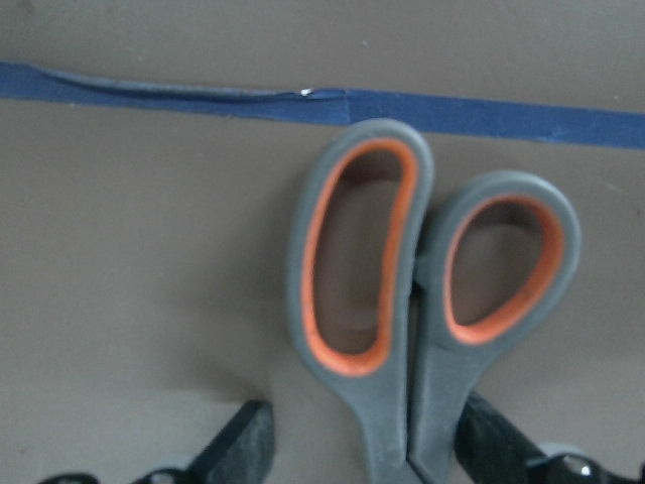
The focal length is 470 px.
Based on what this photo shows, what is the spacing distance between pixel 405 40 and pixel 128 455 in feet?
0.474

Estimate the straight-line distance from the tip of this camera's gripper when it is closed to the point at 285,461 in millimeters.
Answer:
31

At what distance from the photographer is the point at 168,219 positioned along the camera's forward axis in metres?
0.131

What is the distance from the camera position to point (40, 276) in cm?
13.2

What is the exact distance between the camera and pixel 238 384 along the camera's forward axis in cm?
13.9

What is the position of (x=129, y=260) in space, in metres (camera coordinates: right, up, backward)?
(-0.055, -0.005, -0.132)

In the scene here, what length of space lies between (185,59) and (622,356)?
0.155m

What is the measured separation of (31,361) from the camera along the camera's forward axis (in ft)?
0.444

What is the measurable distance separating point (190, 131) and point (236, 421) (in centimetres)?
8.2

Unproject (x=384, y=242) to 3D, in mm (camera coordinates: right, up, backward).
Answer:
(17, 0, -134)

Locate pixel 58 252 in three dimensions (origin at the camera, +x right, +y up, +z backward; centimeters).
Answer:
(-7.4, -0.3, -13.1)

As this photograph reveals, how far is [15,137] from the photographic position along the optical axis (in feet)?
0.413

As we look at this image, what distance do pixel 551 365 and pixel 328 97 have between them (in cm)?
10.4

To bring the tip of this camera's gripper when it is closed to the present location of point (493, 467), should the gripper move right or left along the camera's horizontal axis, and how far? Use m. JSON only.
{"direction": "right", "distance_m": 0.033}

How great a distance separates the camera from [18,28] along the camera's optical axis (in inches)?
4.79

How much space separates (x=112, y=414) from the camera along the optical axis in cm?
13.9

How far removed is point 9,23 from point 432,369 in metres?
0.148

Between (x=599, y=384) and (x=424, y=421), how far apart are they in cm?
5.7

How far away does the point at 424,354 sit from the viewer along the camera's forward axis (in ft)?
0.441

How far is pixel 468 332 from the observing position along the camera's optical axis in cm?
13.7

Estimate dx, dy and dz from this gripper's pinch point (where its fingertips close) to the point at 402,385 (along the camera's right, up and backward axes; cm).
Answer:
(1.0, 1.7, 2.6)
